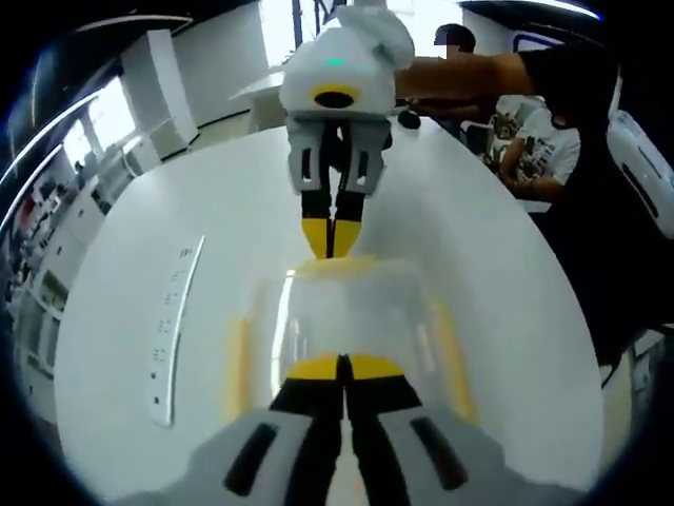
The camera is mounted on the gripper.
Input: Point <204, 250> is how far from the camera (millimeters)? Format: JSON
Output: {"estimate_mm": 299}
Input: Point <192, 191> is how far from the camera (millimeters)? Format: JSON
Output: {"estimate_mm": 420}
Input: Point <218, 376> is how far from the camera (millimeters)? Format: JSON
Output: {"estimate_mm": 185}
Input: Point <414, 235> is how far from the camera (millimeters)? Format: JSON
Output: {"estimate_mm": 287}
